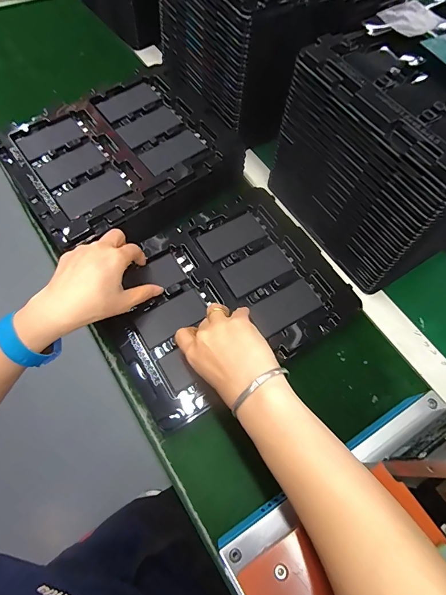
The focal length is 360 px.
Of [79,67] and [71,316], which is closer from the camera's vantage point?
[71,316]

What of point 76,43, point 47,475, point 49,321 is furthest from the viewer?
point 76,43

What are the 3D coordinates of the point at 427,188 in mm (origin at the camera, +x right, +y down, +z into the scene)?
(183, -97, 329)

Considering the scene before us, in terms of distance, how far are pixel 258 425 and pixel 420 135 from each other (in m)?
0.28

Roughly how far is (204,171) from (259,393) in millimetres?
315

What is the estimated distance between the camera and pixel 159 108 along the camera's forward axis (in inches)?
20.21

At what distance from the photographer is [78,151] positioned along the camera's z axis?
18.51 inches

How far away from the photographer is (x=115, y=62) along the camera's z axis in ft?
2.77

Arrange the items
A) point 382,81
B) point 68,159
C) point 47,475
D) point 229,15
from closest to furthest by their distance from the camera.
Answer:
point 382,81
point 229,15
point 68,159
point 47,475

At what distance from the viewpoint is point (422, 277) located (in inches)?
19.07

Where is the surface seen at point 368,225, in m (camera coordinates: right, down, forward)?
(0.161, -0.079, 0.403)

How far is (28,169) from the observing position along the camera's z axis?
0.45m

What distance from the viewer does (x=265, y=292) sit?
0.44 metres

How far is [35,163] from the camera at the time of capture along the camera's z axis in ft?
1.51

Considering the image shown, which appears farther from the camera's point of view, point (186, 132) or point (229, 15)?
point (186, 132)

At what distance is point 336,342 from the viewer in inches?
16.96

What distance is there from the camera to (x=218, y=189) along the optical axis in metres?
0.48

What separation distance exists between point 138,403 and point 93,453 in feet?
0.99

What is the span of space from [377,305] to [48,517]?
605mm

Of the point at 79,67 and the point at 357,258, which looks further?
the point at 79,67

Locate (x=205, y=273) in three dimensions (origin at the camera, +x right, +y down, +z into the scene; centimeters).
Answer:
(-2.3, -2.9, 44.3)

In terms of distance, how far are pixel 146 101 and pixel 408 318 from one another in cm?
46.4

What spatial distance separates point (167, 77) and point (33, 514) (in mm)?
720
